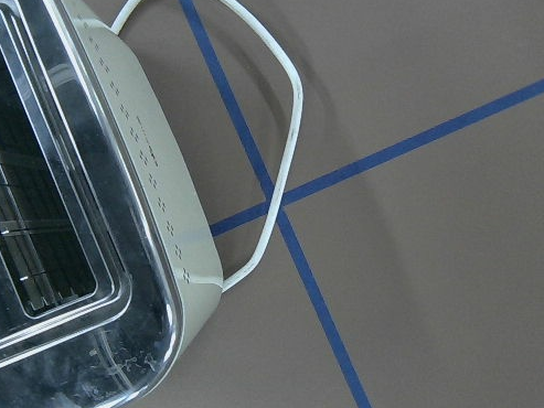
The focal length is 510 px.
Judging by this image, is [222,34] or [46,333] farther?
[222,34]

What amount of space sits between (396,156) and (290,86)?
10.2cm

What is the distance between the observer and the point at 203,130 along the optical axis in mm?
418

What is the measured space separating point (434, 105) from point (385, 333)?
18.7cm

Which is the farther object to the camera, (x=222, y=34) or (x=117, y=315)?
(x=222, y=34)

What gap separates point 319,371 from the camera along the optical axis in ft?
1.351

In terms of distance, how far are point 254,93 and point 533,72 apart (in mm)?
222

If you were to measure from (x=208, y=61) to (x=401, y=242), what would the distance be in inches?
8.42

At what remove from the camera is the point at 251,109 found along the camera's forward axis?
417mm

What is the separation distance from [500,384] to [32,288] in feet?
1.162

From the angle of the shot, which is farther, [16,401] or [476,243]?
[476,243]

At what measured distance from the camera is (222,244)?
416mm

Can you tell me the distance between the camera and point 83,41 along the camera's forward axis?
0.817 ft

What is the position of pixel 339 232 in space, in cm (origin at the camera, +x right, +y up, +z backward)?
(5.4, -2.3, -41.3)

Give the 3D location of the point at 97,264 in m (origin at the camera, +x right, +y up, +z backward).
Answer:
(-0.080, -0.028, -0.234)

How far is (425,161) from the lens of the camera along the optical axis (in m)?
0.411

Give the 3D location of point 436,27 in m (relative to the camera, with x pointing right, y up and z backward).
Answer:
(0.131, 0.141, -0.412)

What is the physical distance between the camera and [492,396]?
1.335 ft

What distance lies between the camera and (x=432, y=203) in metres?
0.410

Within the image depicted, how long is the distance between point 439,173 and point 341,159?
79 mm

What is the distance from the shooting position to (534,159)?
408 millimetres
